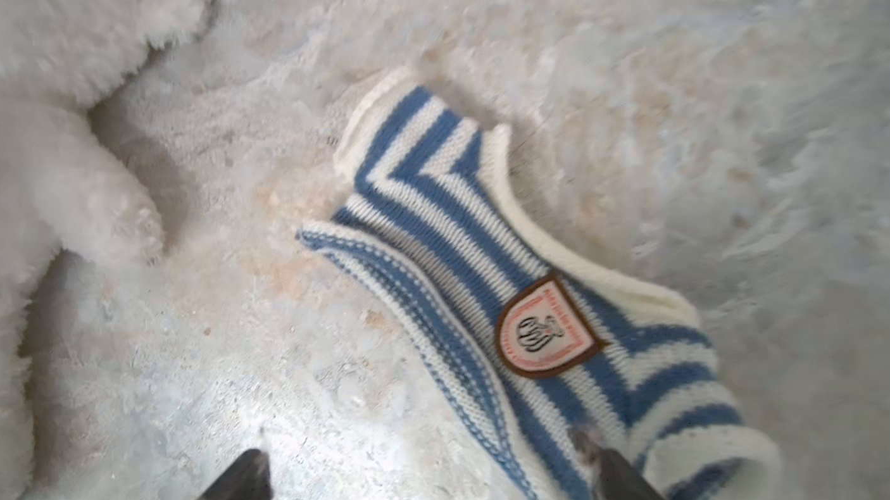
Depth-wise, along the approach, the blue-and-white striped shirt seen at <468, 244> lies in front of the fingers by 9.4 centimetres.
Relative to the gripper, the blue-and-white striped shirt seen at <468, 244> is on the right.
The up/down offset of the blue-and-white striped shirt seen at <468, 244> from the tool axis, in the gripper's own frame, is 0.3 centimetres up.
